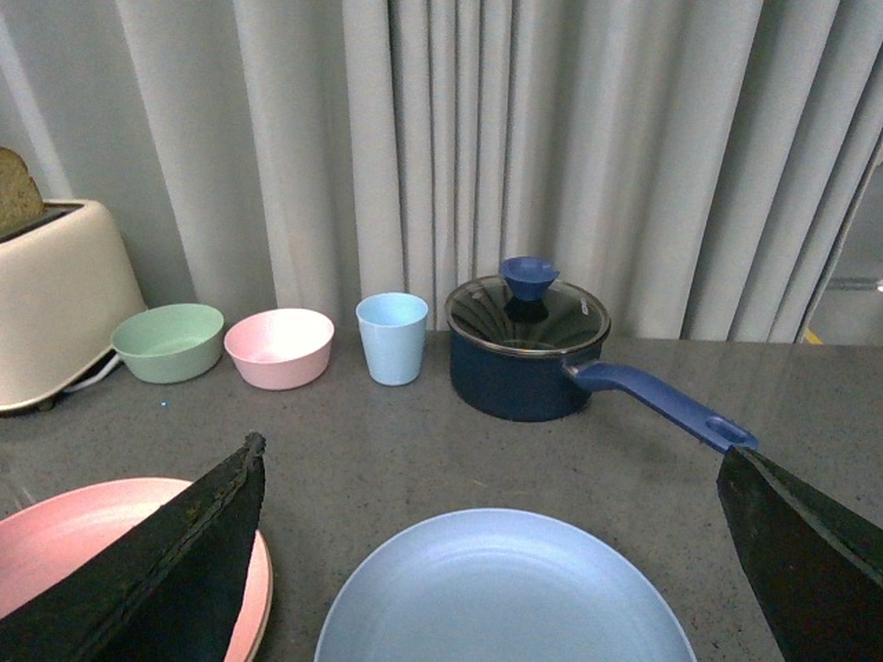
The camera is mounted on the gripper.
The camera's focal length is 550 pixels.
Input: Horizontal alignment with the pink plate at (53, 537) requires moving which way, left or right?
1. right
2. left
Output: 2
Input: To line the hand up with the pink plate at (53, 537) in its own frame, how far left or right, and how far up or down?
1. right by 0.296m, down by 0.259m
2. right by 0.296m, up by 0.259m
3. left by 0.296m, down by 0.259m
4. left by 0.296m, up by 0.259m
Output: 3
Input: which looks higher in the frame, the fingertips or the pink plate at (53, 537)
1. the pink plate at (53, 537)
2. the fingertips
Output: 2
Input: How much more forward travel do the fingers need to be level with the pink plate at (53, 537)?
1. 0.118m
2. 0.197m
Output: 2
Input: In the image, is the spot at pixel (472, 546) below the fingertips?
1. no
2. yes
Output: 2
